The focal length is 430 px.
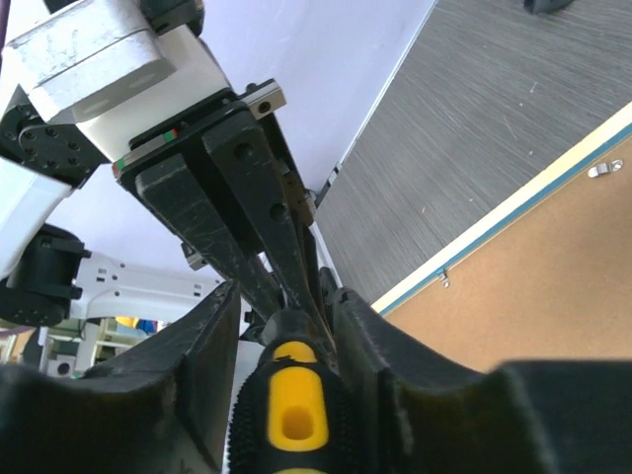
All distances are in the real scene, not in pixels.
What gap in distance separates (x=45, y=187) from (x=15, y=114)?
0.211ft

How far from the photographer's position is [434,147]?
521 millimetres

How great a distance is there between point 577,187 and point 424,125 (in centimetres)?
23.0

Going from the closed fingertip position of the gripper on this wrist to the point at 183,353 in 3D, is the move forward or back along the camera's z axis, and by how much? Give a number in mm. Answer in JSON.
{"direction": "back", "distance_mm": 64}

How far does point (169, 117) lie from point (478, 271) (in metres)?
0.338

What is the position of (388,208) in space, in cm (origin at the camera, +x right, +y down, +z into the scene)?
(9.5, -3.7, 57.2)

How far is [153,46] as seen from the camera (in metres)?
0.130

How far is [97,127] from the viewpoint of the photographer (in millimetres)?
163

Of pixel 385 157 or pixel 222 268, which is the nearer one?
pixel 222 268

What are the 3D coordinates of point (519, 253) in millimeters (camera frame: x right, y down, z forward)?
(180, 15, 386)

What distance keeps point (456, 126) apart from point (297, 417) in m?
0.474

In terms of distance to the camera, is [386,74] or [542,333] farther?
[386,74]

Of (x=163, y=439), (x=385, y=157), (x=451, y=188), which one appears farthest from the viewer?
(x=385, y=157)

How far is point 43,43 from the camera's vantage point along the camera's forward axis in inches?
4.74

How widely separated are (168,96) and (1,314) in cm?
36.0

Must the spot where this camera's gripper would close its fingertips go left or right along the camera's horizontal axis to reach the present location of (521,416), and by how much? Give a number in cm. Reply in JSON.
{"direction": "right", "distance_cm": 2.8}

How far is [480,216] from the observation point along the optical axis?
437 mm

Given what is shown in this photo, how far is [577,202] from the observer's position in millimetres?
352

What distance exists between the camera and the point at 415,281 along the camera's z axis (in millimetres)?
483

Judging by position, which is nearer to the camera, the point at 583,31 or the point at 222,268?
the point at 222,268

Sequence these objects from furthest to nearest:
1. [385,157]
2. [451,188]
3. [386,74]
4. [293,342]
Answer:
[386,74] > [385,157] > [451,188] > [293,342]

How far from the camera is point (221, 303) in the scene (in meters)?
0.121

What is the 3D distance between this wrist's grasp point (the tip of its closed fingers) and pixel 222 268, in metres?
0.050

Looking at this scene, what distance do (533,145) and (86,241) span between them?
74.2cm

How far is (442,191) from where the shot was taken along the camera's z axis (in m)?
0.491

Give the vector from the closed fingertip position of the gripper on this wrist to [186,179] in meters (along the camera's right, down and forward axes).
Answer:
(-0.040, -0.042, 0.016)

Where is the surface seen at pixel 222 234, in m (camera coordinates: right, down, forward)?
(-0.040, -0.001, 0.182)
